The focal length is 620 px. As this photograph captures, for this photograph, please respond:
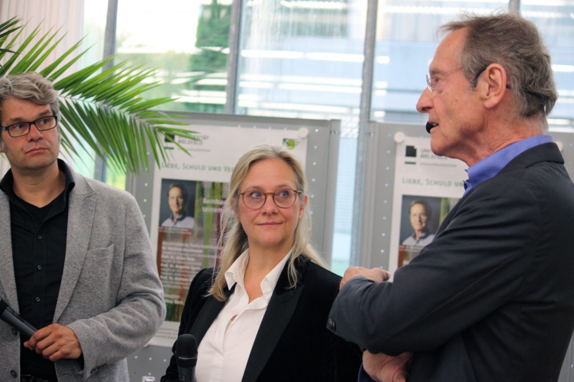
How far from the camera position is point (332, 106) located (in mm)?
6309

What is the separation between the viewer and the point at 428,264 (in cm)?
137

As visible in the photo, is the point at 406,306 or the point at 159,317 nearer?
the point at 406,306

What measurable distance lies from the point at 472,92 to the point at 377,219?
269cm

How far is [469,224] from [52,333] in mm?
1625

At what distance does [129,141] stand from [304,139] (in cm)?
130

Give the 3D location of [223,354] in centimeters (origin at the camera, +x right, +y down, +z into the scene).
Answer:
(-23, 58, 220)

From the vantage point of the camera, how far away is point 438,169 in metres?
4.14

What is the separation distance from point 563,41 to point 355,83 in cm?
208

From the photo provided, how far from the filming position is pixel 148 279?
8.71 ft

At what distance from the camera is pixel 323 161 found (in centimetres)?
411

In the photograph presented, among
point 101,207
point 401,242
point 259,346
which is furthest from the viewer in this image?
point 401,242

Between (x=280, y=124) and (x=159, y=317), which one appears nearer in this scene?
(x=159, y=317)

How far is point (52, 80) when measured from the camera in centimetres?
295

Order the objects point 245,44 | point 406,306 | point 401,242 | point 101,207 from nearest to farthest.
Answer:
point 406,306 < point 101,207 < point 401,242 < point 245,44

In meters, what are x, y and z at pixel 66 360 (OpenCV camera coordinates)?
(-0.84, 0.65, 2.36)

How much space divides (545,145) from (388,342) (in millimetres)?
592

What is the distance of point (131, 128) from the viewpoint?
327cm

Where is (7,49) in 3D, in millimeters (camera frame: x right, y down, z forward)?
(-1266, -641, 2795)

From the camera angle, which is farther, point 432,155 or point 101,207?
point 432,155

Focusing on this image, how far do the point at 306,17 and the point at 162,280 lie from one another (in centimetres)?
341

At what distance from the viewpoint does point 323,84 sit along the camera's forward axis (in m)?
6.33

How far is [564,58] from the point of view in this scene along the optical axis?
239 inches
